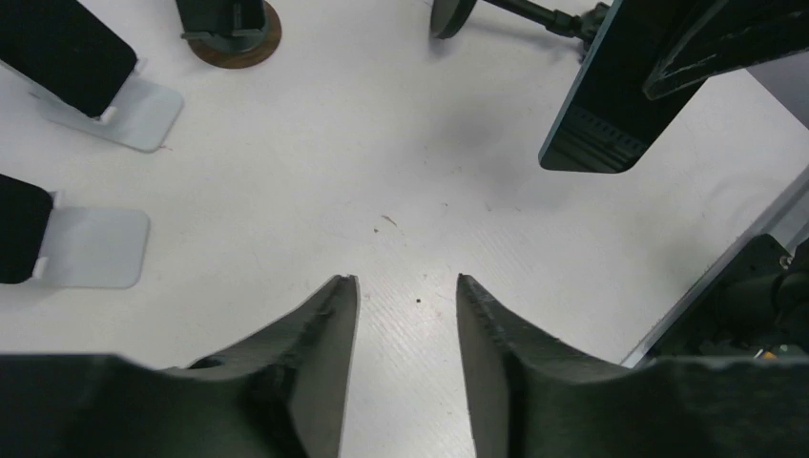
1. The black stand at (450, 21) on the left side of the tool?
No
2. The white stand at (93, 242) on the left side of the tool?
Yes
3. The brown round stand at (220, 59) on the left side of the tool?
Yes
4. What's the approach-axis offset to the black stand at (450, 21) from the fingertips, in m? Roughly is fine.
0.34m
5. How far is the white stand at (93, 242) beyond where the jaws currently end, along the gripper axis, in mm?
127mm
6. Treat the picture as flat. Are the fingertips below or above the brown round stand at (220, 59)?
Below
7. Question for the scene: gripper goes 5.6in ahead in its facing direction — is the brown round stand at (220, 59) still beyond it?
Yes
